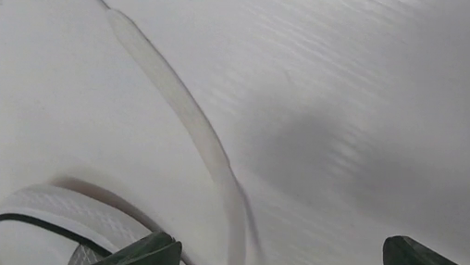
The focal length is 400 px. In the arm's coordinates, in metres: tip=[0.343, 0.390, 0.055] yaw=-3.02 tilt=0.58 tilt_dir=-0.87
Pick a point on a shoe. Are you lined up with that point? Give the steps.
Shoe: at (56, 231)
Going straight down, the gripper lands at: (306, 205)
Error right in the image: about -0.118 m
Error up in the image: about -0.019 m
Image right, in the arm's axes = (cos(yaw), sin(yaw)) = (cos(-3.02), sin(-3.02)) = (-0.993, -0.121)
Image up, in the arm's axes = (-sin(yaw), cos(yaw)) = (0.121, -0.993)
Move = error right * image right + error up * image up = -0.118 * (-0.993, -0.121) + (-0.019) * (0.121, -0.993) = (0.115, 0.033) m
New position = tip + move = (0.343, 0.390) + (0.115, 0.033) = (0.458, 0.423) m
Distance to move = sqrt(0.115^2 + 0.033^2) = 0.120 m
Lined up (within 0.02 m)? 0.120 >= 0.02, so no
